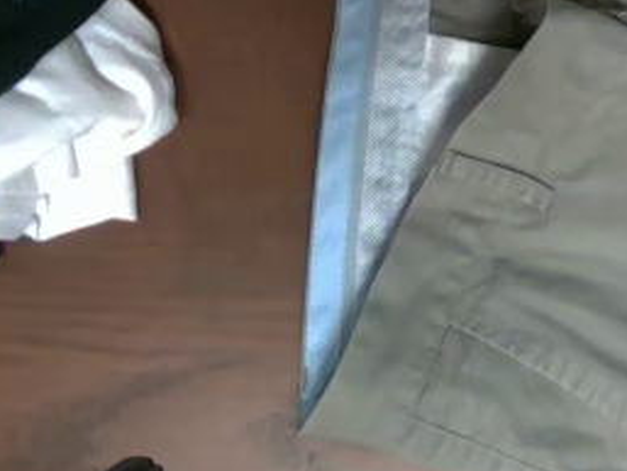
Report the depth value at pixel x=106, y=306.
Answer:
34.7 cm
Find the distance between pixel x=584, y=79 and pixel x=71, y=440.
Answer:
26.9 cm
Check whether the distance from the camera to pixel x=525, y=364 is below 79 cm. Yes or no?
Answer:
yes
Kindly provide the distance between pixel x=357, y=84 and pixel x=301, y=303.
Answer:
9.7 cm
Could you estimate how far pixel x=357, y=84 is from the camera?
Answer:
34.1 cm
